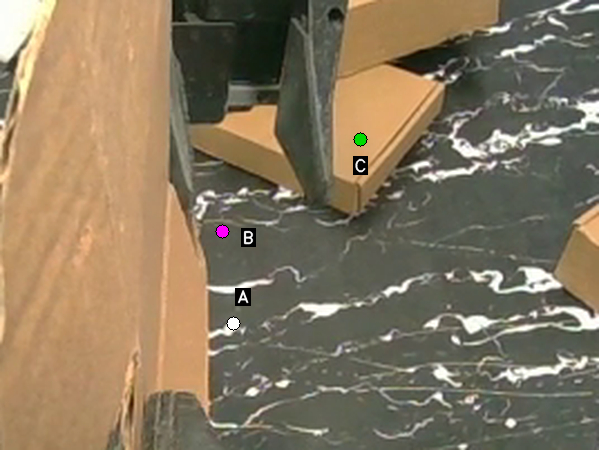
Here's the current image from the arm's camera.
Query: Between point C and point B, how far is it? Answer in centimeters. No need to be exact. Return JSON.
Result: {"value_cm": 13}
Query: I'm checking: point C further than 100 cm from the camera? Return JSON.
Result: {"value": false}
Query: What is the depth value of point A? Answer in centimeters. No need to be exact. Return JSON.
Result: {"value_cm": 65}
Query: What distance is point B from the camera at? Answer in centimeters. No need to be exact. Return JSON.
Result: {"value_cm": 71}
